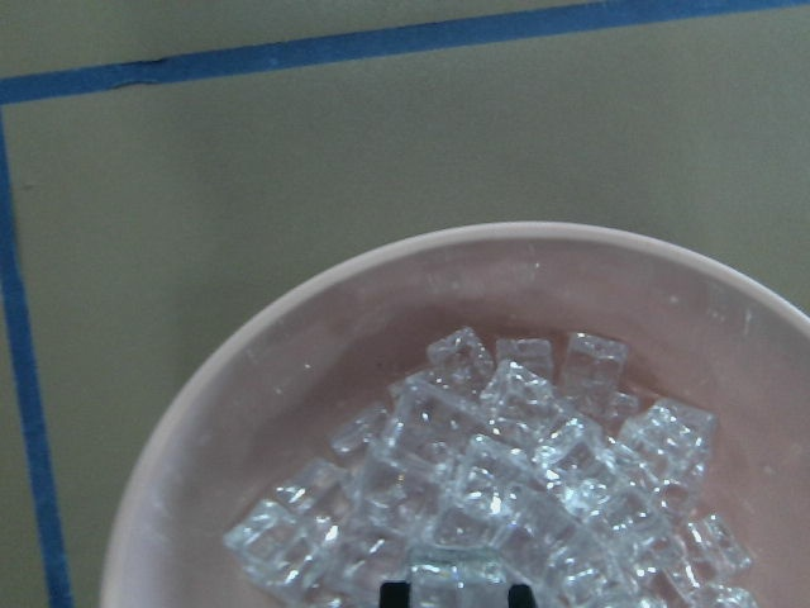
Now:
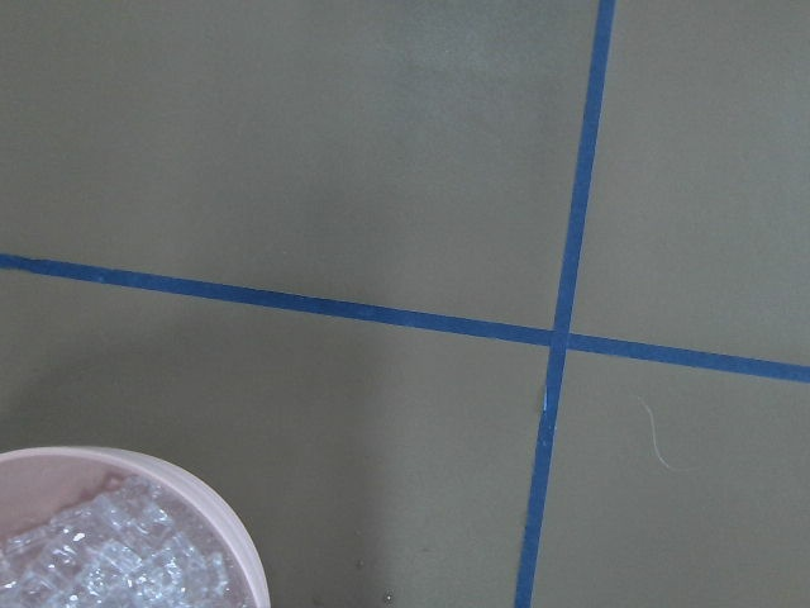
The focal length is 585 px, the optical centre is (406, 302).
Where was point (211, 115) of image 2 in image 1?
out of view
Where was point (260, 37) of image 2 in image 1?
out of view
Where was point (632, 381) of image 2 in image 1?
out of view
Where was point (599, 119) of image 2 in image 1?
out of view
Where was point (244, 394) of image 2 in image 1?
[558, 180]
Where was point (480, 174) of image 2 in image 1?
out of view
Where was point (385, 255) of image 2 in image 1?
out of view
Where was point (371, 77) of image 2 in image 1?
out of view
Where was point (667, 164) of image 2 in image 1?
out of view
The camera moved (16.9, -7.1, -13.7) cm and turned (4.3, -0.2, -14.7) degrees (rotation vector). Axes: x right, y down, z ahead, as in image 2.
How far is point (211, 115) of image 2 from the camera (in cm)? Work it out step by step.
In image 1: out of view, so can't triangulate
Estimated depth ≈ 37.2 cm
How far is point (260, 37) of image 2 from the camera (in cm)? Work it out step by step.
In image 1: out of view, so can't triangulate
Estimated depth ≈ 37.4 cm
